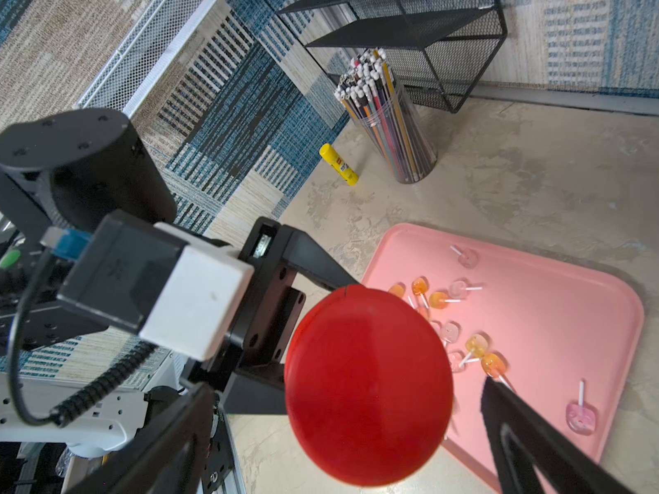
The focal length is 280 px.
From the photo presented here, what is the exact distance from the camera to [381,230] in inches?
18.97

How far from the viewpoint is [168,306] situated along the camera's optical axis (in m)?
0.09

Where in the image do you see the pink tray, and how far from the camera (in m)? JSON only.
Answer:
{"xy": [557, 299], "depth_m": 0.279}

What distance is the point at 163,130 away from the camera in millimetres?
591

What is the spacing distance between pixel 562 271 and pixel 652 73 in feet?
0.82

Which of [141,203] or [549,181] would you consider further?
[549,181]

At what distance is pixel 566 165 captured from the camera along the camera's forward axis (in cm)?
32.8

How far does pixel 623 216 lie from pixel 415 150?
10.33 inches

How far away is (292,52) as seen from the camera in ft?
2.08

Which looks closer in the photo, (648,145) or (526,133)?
(648,145)

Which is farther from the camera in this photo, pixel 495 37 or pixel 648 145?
pixel 495 37

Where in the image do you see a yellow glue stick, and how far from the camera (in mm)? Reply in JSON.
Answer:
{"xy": [339, 164], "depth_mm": 544}

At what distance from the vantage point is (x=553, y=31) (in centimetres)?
34.0

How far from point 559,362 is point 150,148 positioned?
742 mm

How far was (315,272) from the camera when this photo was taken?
6.63 inches

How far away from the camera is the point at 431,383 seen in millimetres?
104

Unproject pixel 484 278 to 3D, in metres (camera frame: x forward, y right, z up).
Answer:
(0.335, 0.195, -0.037)

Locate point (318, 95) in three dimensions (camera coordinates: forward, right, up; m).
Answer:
(0.705, -0.026, 0.358)

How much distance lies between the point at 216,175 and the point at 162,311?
25.45 inches
